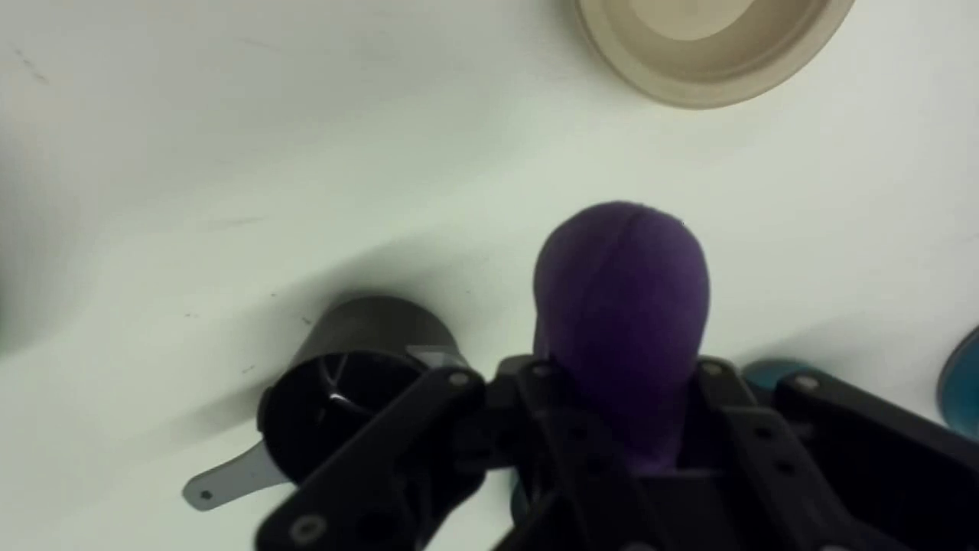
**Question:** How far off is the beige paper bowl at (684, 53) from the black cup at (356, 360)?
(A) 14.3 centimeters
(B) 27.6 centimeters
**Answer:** B

